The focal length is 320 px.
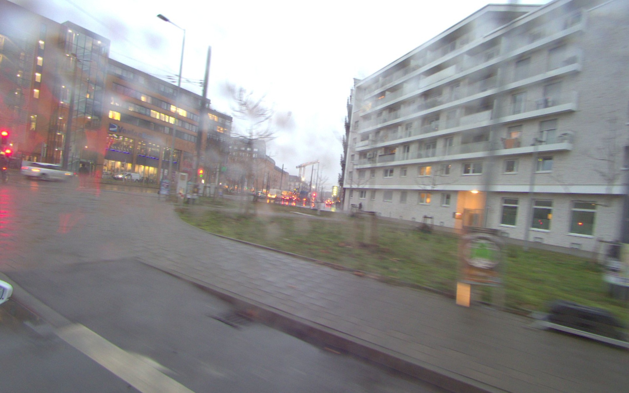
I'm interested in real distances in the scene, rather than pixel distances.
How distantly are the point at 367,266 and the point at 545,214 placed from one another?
27.2 metres

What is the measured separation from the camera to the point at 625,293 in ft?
22.9

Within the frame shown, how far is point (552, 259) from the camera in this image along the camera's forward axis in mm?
13664

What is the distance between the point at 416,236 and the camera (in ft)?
56.6

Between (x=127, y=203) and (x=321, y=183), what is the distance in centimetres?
2708

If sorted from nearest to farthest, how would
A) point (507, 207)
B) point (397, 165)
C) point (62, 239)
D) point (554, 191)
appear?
point (62, 239), point (554, 191), point (507, 207), point (397, 165)

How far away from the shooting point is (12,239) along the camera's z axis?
611cm

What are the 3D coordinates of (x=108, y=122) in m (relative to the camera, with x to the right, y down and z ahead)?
(-48.77, -18.71, 76.08)

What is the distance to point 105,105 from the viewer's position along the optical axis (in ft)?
246

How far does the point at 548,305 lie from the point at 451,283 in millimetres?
1619

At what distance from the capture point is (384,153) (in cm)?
4614

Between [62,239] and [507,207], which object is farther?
[507,207]

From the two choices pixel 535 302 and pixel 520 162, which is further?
pixel 520 162

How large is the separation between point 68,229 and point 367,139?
26.1 feet

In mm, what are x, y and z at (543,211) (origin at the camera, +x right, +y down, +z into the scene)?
(19164, 487, 27230)

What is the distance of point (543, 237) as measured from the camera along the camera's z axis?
25023mm

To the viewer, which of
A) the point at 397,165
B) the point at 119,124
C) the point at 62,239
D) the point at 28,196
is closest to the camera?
the point at 62,239

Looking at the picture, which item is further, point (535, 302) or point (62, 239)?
point (62, 239)

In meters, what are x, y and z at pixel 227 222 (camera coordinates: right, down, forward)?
(-3.37, 0.63, 12.27)

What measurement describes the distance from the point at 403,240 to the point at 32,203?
45.4 feet

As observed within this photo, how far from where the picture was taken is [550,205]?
89.9ft

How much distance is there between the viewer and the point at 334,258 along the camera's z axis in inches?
299

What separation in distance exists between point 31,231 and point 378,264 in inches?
300
